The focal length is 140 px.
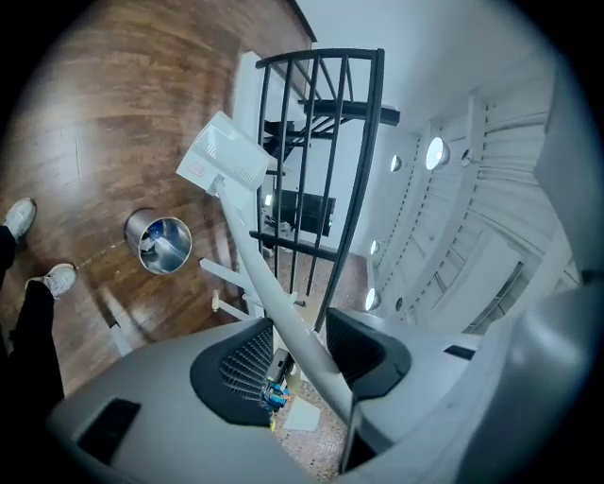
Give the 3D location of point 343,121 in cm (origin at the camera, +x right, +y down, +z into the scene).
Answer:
(65.1, -182.0, 176.6)

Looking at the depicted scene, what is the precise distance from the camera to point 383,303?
408.6 cm

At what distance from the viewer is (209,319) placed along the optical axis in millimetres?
1126

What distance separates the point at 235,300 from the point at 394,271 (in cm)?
469.4

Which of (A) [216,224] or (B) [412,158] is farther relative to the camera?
(B) [412,158]

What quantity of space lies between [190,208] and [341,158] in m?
5.352

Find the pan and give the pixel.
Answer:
[225,159]

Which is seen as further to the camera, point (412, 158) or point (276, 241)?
point (412, 158)

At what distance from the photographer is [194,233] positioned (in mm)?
865

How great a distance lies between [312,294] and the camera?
426.7 cm

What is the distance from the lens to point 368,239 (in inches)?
221.36

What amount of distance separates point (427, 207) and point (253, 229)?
4203 millimetres

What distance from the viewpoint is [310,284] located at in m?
1.292

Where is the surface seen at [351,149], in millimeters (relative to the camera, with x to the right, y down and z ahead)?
(1842, -3255, 4489)

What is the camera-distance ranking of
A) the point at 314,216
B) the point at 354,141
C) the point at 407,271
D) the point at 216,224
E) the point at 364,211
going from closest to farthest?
the point at 216,224 → the point at 407,271 → the point at 354,141 → the point at 364,211 → the point at 314,216

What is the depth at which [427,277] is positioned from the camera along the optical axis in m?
2.271

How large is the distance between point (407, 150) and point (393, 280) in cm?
446.1

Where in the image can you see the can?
(162,244)

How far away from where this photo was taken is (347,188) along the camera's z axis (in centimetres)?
513.6

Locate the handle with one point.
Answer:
(274, 303)
